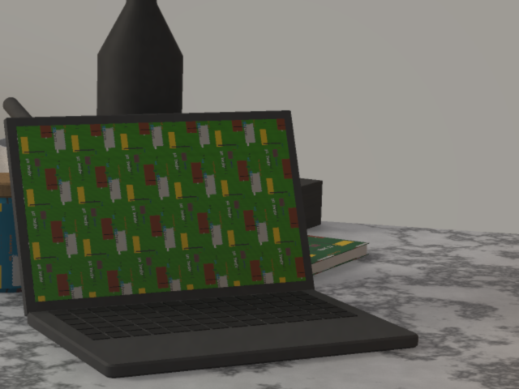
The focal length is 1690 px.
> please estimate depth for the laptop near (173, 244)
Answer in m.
1.62
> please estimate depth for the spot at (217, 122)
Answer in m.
1.67
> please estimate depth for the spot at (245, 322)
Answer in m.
1.53
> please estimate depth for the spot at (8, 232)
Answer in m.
1.66
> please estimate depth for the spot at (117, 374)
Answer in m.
1.38
